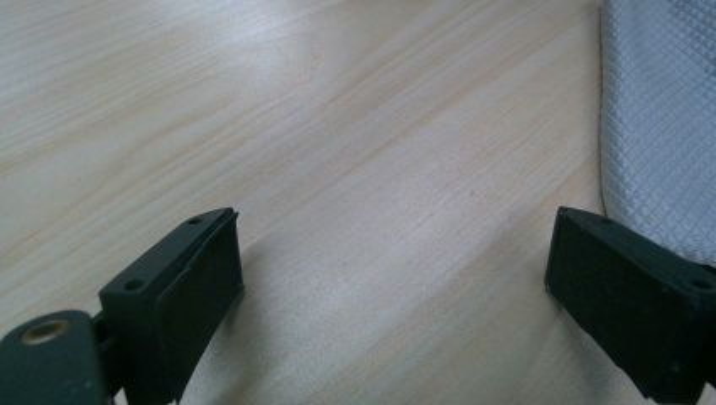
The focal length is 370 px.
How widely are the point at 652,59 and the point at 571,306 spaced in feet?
0.361

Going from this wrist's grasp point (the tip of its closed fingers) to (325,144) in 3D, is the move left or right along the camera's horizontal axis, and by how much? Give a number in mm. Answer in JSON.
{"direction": "left", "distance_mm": 21}

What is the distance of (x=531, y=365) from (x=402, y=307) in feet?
0.116

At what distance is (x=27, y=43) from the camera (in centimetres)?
15.2

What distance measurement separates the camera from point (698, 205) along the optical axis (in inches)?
4.11

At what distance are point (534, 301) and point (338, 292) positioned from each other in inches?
2.14

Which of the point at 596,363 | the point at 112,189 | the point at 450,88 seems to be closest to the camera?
the point at 596,363

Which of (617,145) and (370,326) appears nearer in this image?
(370,326)

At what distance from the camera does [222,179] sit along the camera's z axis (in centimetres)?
12.0

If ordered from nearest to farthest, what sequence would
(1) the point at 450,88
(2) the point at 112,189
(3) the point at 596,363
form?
(3) the point at 596,363 → (2) the point at 112,189 → (1) the point at 450,88

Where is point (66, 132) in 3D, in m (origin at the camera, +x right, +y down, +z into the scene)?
(-0.104, -0.025, 0.130)

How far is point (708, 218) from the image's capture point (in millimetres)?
101

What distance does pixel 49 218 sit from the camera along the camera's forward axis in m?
0.114

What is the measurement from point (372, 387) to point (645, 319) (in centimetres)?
6.0

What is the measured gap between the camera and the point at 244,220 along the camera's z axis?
0.114 m

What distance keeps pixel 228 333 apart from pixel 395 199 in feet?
0.203

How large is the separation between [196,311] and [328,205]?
0.055 m

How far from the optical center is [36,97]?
0.138 m

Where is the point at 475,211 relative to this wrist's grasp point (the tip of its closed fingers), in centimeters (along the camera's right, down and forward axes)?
(2.7, -0.5, 0.1)

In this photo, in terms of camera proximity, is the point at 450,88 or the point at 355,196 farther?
the point at 450,88

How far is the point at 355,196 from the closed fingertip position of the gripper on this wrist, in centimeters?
1.5

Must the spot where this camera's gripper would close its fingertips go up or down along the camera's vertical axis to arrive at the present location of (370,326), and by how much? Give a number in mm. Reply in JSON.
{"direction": "down", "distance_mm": 26}

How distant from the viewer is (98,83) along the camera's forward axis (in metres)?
0.141

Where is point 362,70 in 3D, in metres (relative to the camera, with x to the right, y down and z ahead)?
(0.002, -0.052, 0.144)

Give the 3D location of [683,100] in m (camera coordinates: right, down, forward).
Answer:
(0.113, -0.036, 0.126)

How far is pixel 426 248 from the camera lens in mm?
109

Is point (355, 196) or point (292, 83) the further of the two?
point (292, 83)
